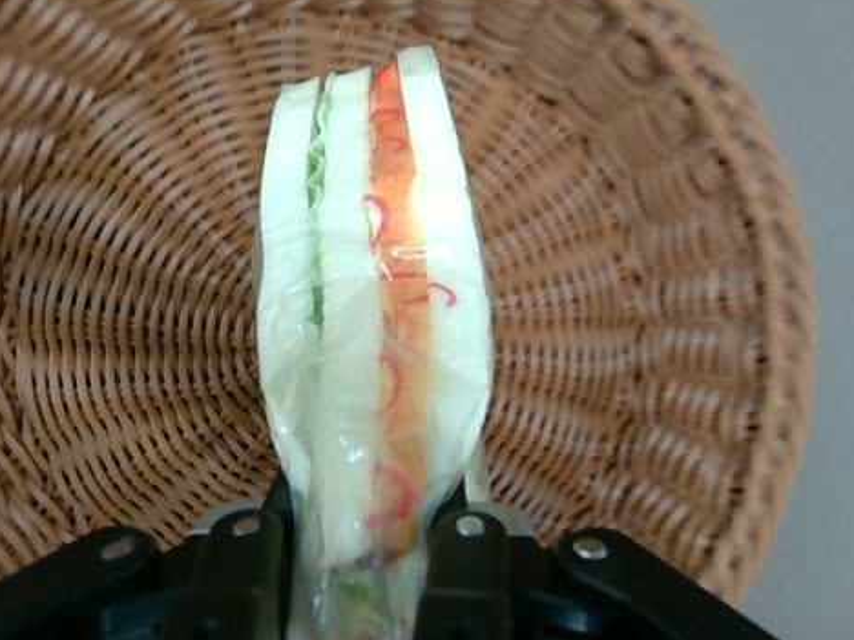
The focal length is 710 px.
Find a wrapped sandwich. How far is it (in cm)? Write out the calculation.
Pixel: (374, 327)
Edges: (260, 367), (494, 355)
Apparent size = √((494 - 260)² + (367 - 355)²) = 234 px
True size ≈ 4.6 cm
Depth = focal length × true size / apparent size = 710 × 4.6 / 234 = 14.0 cm
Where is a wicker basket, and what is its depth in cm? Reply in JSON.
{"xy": [62, 258], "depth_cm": 24.0}
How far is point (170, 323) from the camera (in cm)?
24.3
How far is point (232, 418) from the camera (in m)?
0.247
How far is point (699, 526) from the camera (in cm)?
22.0
